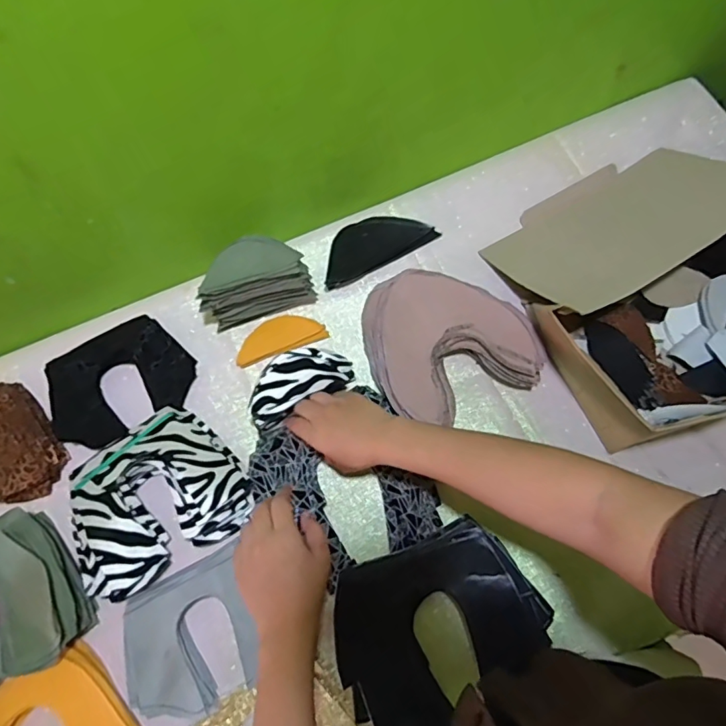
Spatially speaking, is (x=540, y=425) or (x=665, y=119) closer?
(x=540, y=425)

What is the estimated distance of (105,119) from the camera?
0.442 meters

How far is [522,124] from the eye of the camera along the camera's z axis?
638mm

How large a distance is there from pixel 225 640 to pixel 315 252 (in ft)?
1.488

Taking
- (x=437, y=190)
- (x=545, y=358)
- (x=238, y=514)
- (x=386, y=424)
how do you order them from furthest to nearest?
(x=437, y=190) > (x=545, y=358) > (x=238, y=514) > (x=386, y=424)

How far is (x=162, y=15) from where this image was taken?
15.44 inches

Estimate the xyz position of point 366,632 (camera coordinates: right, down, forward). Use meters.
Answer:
(0.004, 0.254, 0.485)

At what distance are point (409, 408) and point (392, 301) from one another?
0.129 meters

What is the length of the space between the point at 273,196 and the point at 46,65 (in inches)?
9.43

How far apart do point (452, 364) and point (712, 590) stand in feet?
1.226

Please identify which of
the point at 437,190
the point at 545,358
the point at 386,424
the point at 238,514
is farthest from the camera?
the point at 437,190

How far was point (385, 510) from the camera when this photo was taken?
559mm

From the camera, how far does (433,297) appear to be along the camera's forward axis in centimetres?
60.2

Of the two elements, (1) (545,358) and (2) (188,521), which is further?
(1) (545,358)

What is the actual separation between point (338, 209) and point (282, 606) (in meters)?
0.444

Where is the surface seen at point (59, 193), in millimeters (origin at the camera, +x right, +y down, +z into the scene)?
(-282, -158, 483)

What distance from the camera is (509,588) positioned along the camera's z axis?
1.651 feet

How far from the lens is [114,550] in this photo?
51.2 centimetres

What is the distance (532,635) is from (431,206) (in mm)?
516

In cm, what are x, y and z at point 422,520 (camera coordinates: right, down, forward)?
(6.3, 16.3, 52.7)

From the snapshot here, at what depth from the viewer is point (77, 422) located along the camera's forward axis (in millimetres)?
581

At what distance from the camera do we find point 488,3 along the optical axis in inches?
19.23
